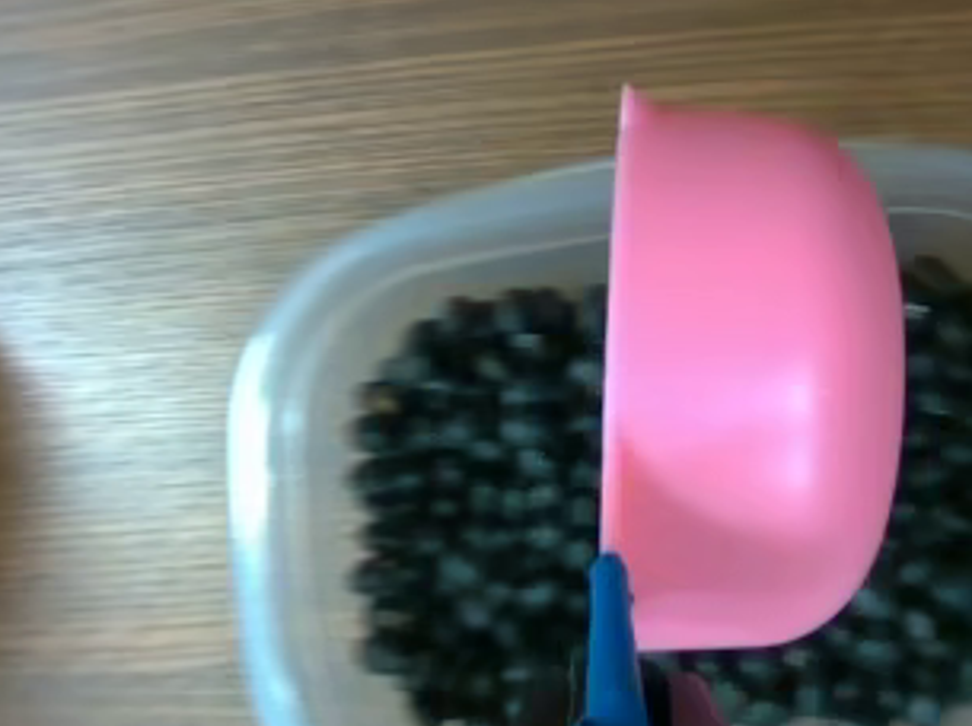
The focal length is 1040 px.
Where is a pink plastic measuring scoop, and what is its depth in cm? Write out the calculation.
Location: (756, 294)
Opposite edges: (605, 368), (902, 379)
Span in pixels = √((902 - 605)² + (379 - 368)²) = 297 px
True span ≈ 3.8 cm
Distance = focal length × true span / span in pixels = 1040 × 3.8 / 297 = 13.3 cm
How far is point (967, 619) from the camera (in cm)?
19.6
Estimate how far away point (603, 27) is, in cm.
25.0
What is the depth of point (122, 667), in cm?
26.4
